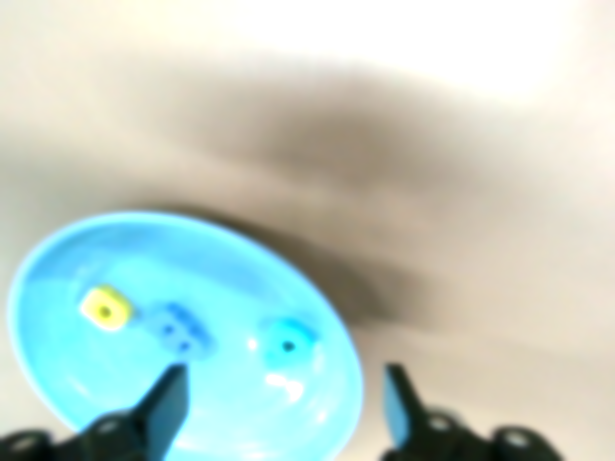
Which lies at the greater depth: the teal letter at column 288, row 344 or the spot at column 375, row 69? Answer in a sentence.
The more distant is the teal letter at column 288, row 344.
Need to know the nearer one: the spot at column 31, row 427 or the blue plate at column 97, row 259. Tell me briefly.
The blue plate at column 97, row 259, it seems.
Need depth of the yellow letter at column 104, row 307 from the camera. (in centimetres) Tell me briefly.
Around 22.0 centimetres.
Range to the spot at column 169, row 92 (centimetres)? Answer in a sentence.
That's 16.8 centimetres.
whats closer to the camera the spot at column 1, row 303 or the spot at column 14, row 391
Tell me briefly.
Looks like the spot at column 1, row 303.
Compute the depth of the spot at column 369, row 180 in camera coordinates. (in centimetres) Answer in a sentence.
It's 17.4 centimetres away.
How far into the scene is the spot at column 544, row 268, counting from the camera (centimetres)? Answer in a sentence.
Its depth is about 18.2 centimetres.
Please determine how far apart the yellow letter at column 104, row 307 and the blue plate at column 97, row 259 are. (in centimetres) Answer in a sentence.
That's roughly 3.6 centimetres.
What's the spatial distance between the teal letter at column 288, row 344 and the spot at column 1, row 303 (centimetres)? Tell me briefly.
Best guess: 18.7 centimetres.
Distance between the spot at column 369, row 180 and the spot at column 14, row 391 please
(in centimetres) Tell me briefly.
roughly 30.1 centimetres
